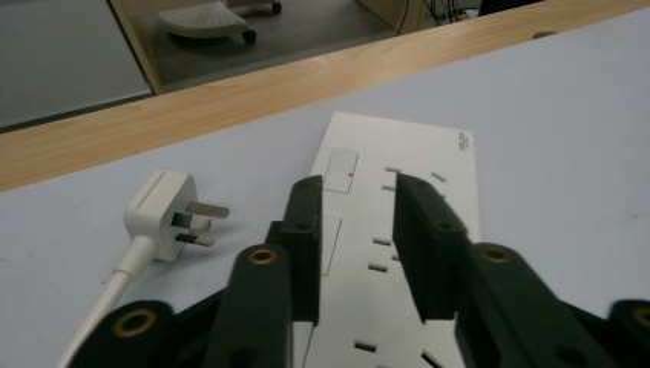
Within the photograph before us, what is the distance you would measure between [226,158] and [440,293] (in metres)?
0.171

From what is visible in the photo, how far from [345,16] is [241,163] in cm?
176.6

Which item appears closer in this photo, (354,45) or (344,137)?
(344,137)

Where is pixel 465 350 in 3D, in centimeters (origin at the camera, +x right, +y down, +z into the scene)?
(2.9, 3.5, 6.9)

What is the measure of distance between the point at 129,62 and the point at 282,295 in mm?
1317

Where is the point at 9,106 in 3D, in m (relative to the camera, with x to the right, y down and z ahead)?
(-1.013, -0.250, 1.062)

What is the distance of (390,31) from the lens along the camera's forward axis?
64.03 inches

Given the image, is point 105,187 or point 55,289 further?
point 105,187

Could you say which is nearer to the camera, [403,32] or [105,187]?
[105,187]

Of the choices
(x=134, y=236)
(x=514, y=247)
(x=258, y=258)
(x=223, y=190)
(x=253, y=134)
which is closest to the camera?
(x=258, y=258)

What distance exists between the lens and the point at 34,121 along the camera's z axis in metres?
1.118

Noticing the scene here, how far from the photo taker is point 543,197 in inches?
7.63

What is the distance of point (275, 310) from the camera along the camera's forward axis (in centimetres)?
5.5

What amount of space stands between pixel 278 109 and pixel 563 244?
0.218m

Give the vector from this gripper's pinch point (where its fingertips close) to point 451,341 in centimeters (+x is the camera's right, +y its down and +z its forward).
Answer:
(3.6, 4.9, 0.6)

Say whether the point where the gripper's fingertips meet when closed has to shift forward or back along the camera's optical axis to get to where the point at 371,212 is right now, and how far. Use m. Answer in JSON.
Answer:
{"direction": "forward", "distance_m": 0.043}

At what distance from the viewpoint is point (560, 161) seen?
212mm

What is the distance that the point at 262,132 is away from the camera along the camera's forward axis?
23.1 cm

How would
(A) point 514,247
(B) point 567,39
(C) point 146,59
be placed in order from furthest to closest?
1. (C) point 146,59
2. (B) point 567,39
3. (A) point 514,247

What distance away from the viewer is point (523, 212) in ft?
0.612

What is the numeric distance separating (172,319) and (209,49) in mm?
1680

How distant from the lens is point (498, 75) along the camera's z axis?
0.902 feet

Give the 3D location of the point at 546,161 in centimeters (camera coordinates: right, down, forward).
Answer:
(14.2, -1.4, 21.2)

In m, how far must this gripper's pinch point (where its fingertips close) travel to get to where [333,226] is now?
0.040

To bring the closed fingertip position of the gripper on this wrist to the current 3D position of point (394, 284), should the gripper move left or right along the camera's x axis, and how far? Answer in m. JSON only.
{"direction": "right", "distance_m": 0.018}

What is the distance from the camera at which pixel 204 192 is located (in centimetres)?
19.8

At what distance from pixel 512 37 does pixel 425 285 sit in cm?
38.3
